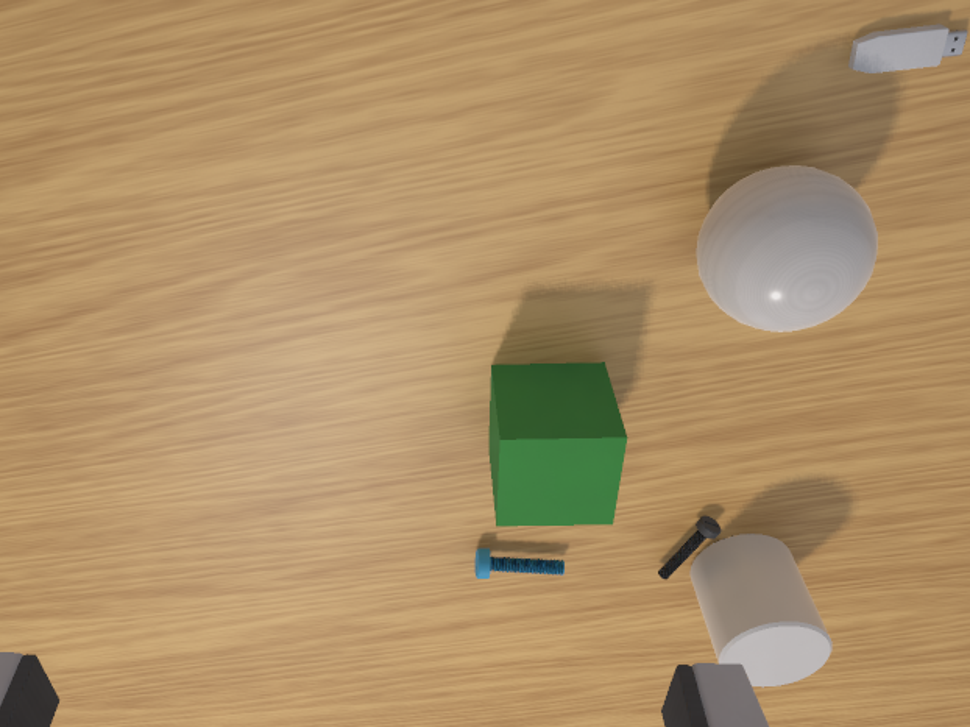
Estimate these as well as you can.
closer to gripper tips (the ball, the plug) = The ball
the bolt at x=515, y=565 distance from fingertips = 316 mm
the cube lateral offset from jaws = 61 mm to the right
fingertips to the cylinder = 323 mm
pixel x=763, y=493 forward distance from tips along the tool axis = 217 mm
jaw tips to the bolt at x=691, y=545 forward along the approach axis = 208 mm
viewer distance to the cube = 316 mm
